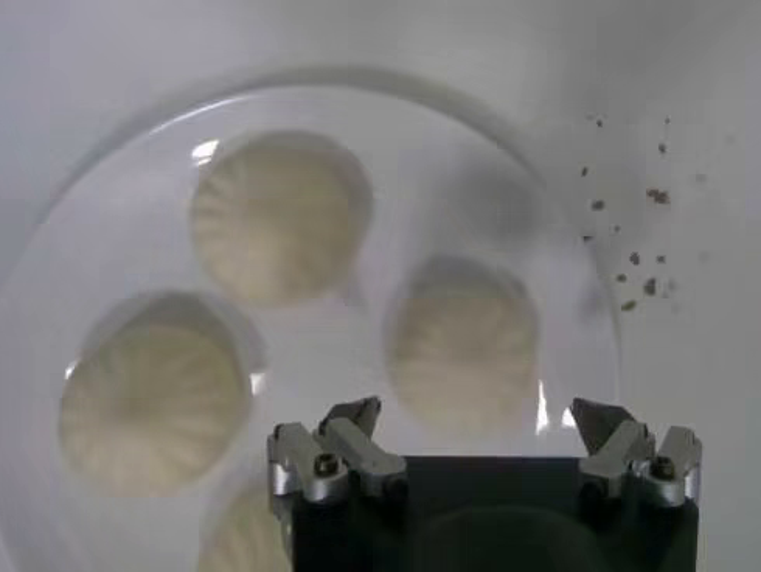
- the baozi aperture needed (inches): 3
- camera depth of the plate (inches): 10
